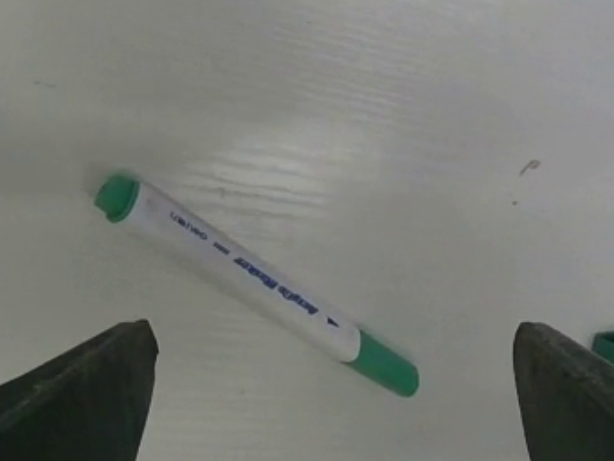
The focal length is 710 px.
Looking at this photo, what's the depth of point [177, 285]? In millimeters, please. 204 millimeters
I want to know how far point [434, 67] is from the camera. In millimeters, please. 200 millimeters
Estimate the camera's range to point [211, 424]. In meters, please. 0.229 meters
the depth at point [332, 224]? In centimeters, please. 21.2 centimeters
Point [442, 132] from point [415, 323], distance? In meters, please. 0.066 meters
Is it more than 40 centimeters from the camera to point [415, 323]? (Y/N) N
